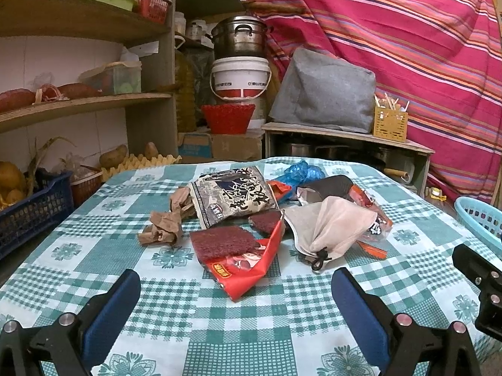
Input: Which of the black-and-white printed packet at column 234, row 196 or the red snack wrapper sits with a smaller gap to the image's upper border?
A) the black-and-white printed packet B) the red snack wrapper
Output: A) the black-and-white printed packet
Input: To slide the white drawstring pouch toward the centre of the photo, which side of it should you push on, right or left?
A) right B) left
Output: A) right
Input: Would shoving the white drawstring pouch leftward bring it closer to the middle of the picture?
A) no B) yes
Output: B) yes
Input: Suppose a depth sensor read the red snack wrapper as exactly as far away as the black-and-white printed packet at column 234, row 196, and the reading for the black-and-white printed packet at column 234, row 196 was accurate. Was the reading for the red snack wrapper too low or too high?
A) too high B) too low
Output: A) too high
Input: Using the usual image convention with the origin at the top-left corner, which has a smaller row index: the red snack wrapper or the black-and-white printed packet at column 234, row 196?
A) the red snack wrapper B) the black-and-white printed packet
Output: B) the black-and-white printed packet
